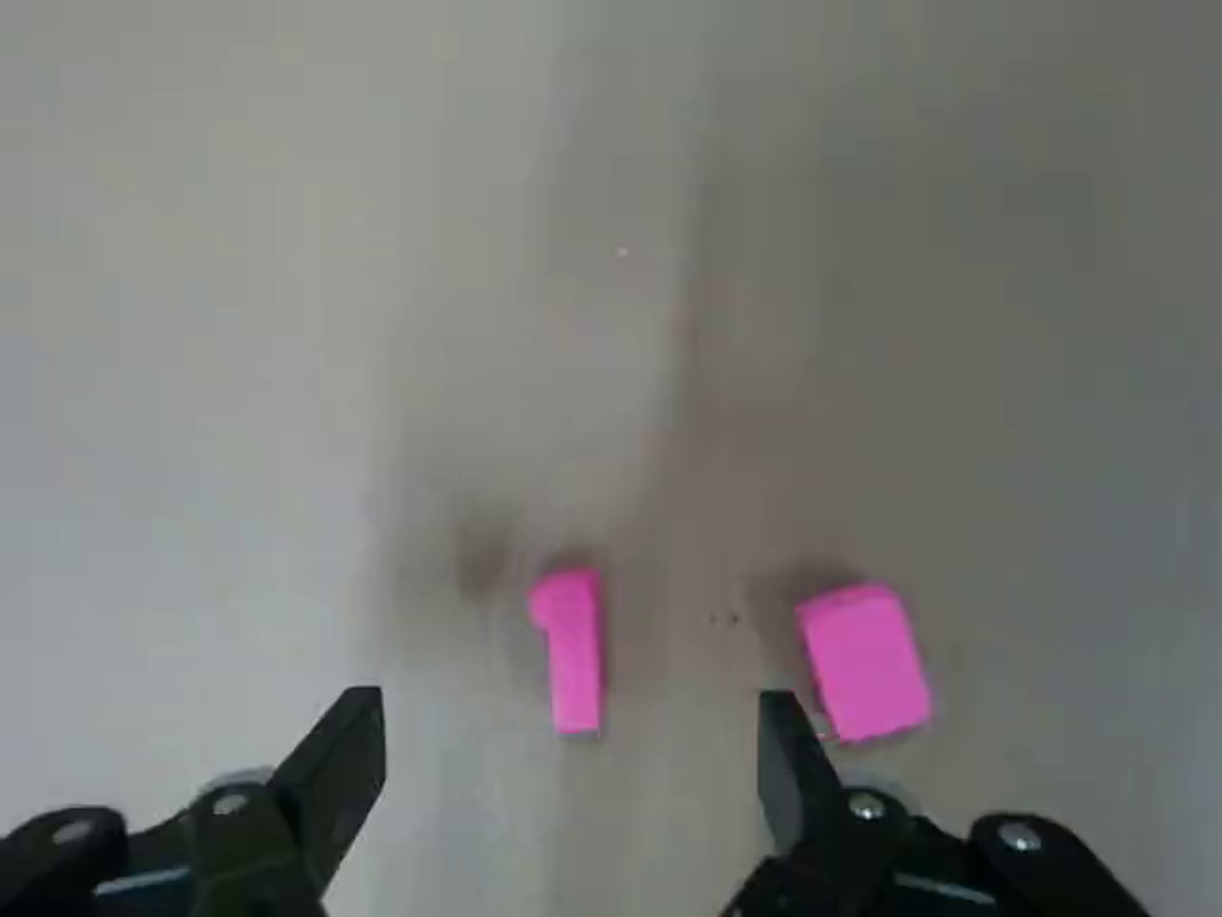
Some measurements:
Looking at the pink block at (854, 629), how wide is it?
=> Something like 0.024 metres.
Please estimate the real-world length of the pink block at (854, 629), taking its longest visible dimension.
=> I'd guess 0.035 metres.
